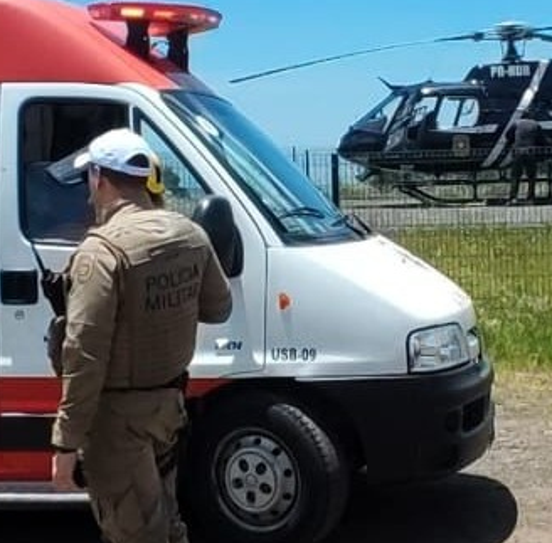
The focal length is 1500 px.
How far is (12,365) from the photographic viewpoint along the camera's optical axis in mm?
6827

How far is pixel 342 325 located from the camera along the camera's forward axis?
21.7ft

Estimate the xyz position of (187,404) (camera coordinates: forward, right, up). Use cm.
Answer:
(670, -39, -59)

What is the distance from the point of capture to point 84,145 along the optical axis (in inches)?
273

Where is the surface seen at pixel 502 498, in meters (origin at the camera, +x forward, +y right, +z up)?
(7.80, 1.18, -1.18)

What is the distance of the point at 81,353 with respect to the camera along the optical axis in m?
4.80

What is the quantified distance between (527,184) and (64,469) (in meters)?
17.7

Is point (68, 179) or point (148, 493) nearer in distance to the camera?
point (148, 493)

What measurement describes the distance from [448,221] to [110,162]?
1277 centimetres

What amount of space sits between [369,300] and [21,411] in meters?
1.64

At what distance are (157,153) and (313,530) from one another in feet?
5.96

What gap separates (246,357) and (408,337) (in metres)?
0.72

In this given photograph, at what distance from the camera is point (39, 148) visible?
22.6 ft

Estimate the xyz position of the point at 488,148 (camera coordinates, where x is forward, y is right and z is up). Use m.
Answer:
(32.65, 4.68, 2.70)

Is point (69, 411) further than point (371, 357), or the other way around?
point (371, 357)

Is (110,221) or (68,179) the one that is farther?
(68,179)

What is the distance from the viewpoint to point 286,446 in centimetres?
660

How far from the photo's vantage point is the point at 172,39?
24.7 feet

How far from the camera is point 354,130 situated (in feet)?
111

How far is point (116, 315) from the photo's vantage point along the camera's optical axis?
4.83m

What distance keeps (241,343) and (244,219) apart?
553 millimetres
